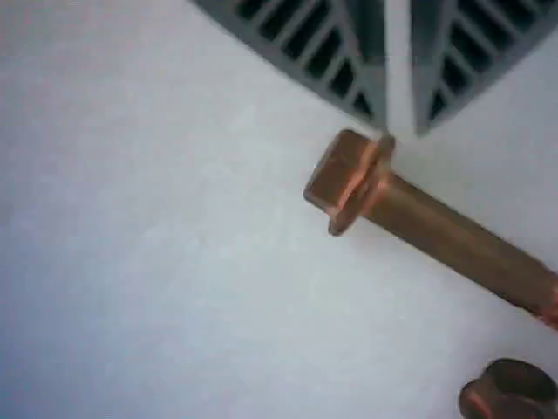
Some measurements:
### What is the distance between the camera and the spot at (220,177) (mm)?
186 millimetres from the camera.

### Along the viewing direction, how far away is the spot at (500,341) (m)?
I'd estimate 0.163 metres.

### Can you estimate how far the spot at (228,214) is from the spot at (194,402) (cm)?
That's roughly 7.8 centimetres.

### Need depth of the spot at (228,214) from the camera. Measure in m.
It's roughly 0.180 metres from the lens.

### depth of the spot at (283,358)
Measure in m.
Maybe 0.159 metres.

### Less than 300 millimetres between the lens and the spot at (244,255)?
yes

